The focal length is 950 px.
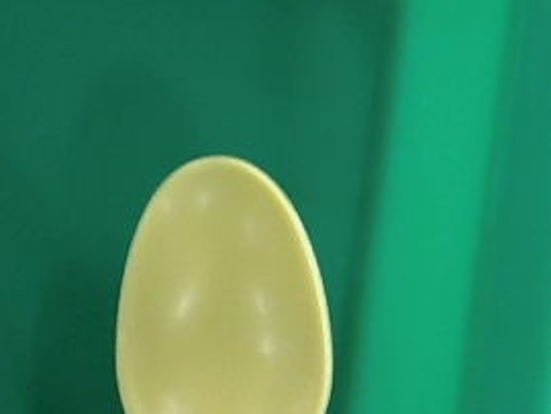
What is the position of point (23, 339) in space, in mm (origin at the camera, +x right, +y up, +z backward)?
(-47, -25, -176)

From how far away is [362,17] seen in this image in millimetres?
183

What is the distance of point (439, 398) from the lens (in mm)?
170

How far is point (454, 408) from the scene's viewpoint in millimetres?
167

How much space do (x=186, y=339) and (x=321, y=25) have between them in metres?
0.067

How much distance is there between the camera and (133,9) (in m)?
0.177

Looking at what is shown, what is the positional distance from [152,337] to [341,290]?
4.4cm

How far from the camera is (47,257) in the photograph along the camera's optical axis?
0.578ft

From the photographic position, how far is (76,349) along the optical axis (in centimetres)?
17.7

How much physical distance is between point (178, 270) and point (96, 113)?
0.039 meters

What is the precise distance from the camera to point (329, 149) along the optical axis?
18.3 cm

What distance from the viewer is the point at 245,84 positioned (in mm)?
181

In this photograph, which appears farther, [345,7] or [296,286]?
[345,7]

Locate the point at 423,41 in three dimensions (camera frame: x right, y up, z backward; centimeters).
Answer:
(2.8, 3.1, -18.0)

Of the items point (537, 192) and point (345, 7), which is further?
point (345, 7)

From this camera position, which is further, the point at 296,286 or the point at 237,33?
the point at 237,33

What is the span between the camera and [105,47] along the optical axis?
17.6 cm

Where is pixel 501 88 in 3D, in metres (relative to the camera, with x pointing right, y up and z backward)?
(0.038, 0.020, -0.164)

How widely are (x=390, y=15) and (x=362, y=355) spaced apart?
65mm

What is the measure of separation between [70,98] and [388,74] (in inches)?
2.40

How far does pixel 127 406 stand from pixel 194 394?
1.1 centimetres
